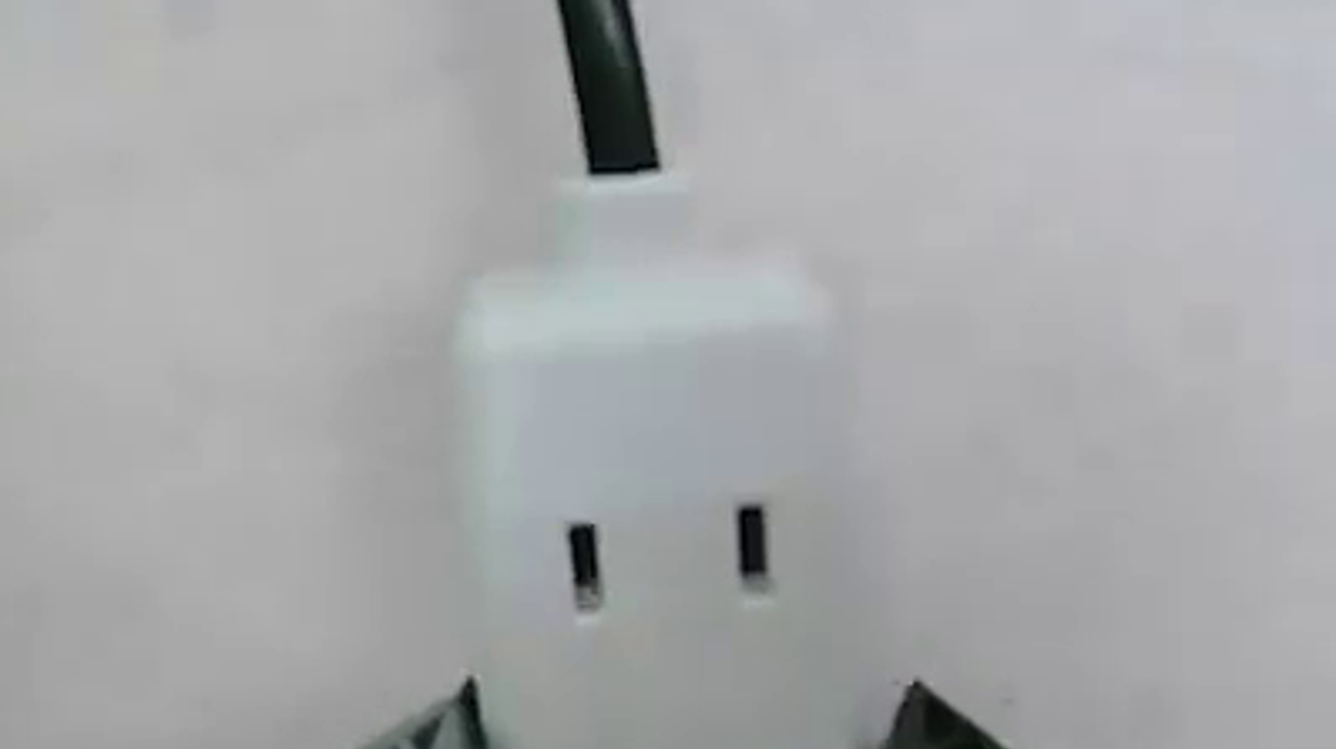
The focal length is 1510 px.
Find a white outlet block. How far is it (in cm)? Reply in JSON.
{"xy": [659, 539], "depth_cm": 11.2}
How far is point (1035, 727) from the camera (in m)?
0.141
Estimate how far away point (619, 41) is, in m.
0.120
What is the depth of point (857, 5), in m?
0.126
